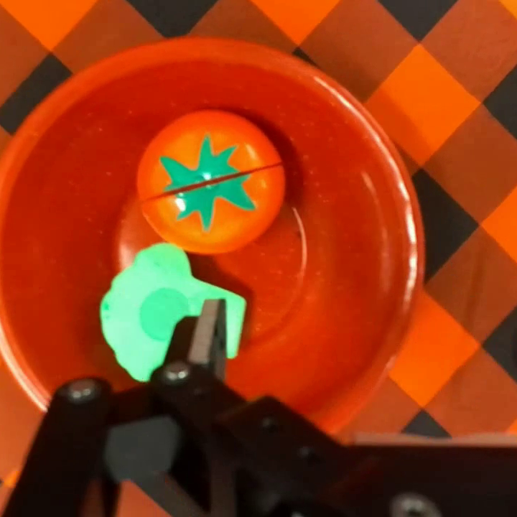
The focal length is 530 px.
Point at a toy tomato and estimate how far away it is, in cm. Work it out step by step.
Location: (209, 169)
Edge pixels: (159, 234), (261, 132)
Apparent size = sqrt((261 - 159)^2 + (234 - 132)^2) = 144 px
Actual size ≈ 5.7 cm
Distance from the camera = focal length * actual size / apparent size = 530 * 5.7 / 144 = 21.0 cm
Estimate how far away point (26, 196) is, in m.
0.202
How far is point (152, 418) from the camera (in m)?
0.109
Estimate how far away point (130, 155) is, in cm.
23.0
